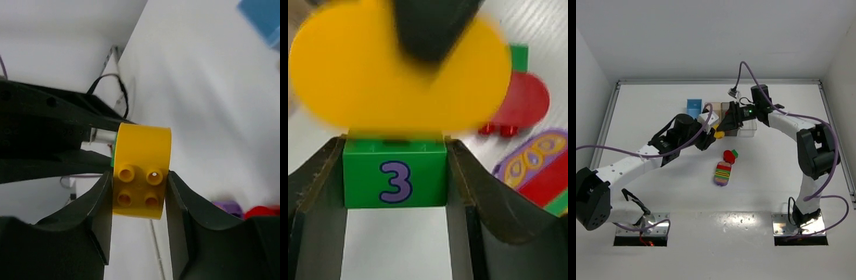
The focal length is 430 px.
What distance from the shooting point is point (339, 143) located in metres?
0.138

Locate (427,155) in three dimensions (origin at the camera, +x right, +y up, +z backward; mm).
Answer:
(0, -4, -126)

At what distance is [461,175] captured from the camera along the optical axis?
0.358ft

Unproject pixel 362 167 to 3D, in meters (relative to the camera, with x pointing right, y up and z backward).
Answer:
(-0.020, -0.008, -0.128)

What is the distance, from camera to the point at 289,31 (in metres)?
0.324

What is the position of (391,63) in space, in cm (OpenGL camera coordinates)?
(-1.0, 2.1, -11.5)

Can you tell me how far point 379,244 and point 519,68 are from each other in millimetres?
157

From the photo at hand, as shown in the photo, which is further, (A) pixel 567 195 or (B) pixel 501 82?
(A) pixel 567 195

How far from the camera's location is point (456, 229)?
4.45 inches

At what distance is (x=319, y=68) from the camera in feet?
0.374

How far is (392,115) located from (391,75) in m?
0.012

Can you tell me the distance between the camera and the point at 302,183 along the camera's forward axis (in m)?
0.103

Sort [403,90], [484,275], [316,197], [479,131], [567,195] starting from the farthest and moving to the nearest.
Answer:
[479,131]
[567,195]
[403,90]
[316,197]
[484,275]

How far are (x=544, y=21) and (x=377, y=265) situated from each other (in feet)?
0.721

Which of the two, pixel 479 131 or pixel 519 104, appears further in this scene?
pixel 479 131

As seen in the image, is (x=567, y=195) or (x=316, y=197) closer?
(x=316, y=197)

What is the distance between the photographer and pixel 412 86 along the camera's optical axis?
118 millimetres

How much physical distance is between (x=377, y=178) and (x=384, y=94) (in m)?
0.027

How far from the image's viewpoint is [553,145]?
283mm

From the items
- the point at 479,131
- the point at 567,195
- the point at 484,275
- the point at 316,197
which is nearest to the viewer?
the point at 484,275

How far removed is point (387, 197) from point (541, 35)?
0.237 meters

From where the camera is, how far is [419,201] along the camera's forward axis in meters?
0.134
